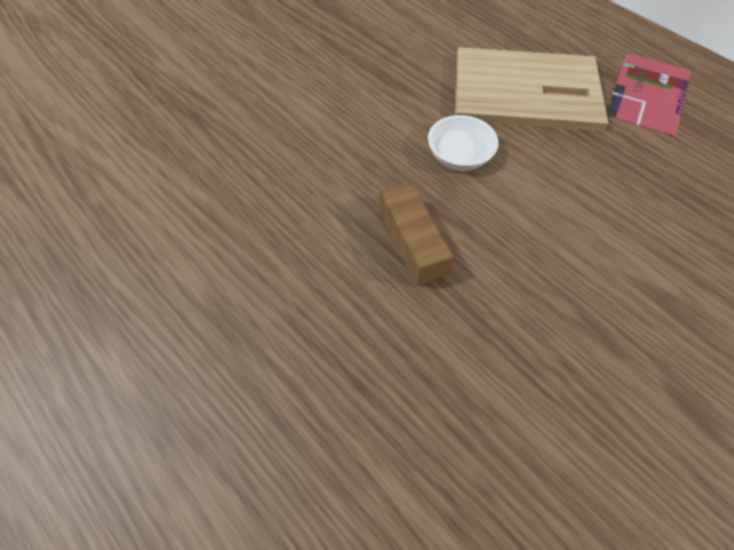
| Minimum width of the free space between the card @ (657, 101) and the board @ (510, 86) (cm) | 0.4 |
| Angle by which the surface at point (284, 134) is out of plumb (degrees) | 90 |
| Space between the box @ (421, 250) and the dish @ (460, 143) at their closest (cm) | 3.8 |
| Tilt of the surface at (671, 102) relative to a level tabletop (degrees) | 0 |
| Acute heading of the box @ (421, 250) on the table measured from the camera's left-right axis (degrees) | 69 |
